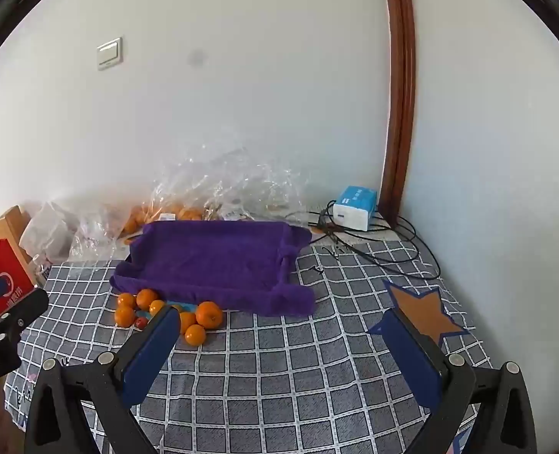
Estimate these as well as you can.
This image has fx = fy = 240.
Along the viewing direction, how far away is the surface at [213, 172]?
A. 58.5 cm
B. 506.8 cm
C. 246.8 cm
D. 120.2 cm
A.
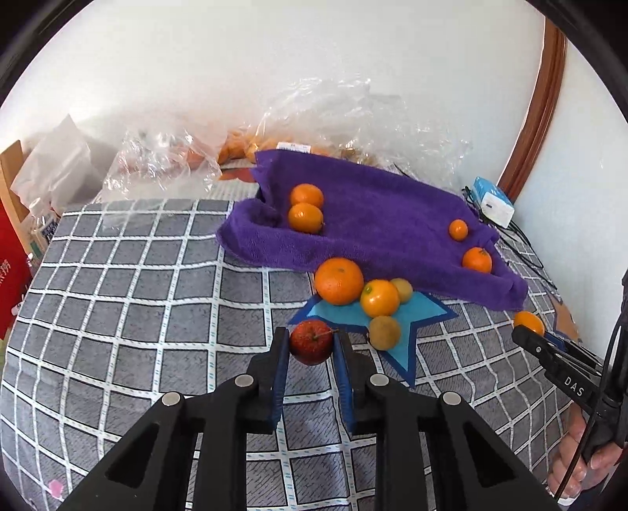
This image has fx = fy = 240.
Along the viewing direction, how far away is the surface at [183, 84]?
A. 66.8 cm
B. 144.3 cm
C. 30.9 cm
C.
